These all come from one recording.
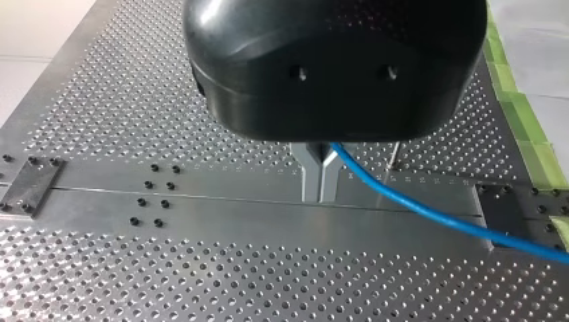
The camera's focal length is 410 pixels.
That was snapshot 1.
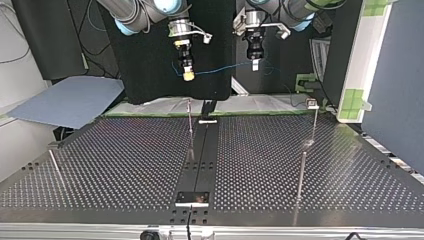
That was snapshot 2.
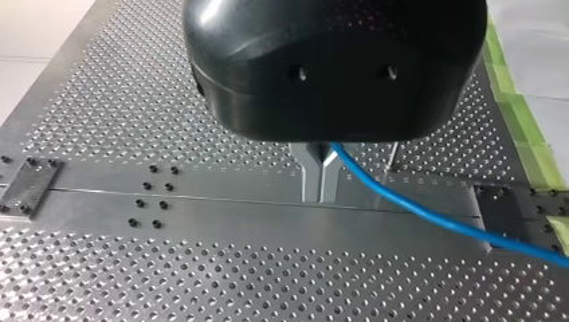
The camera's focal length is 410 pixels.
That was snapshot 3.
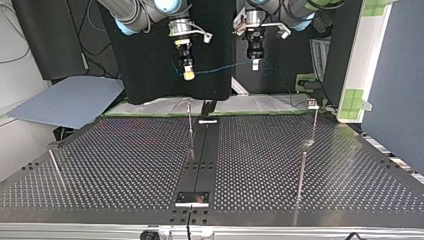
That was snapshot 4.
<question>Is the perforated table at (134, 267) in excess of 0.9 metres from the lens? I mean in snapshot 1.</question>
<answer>no</answer>
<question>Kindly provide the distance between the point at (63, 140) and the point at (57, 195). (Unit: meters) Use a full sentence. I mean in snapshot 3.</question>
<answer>The vector from the point at (63, 140) to the point at (57, 195) has a length of 0.106 metres.</answer>
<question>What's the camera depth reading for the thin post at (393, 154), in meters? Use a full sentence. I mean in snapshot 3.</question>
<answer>The thin post at (393, 154) lies at roughly 0.569 metres from the camera.</answer>
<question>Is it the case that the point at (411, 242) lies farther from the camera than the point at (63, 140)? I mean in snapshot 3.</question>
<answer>no</answer>
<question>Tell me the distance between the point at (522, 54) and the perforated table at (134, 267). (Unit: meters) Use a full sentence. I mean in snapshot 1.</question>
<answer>The estimated distance from the perforated table at (134, 267) to the point at (522, 54) is 0.778 metres.</answer>
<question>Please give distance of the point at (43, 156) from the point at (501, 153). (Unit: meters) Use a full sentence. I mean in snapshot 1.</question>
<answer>The point at (43, 156) and the point at (501, 153) sit about 0.667 metres from each other.</answer>
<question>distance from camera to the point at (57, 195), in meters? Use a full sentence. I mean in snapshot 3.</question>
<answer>The point at (57, 195) appears at a camera distance of 0.544 metres.</answer>
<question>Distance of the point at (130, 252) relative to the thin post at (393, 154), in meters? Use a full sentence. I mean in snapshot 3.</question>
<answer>Measured point to point, the thin post at (393, 154) and the point at (130, 252) are 0.366 metres apart.</answer>
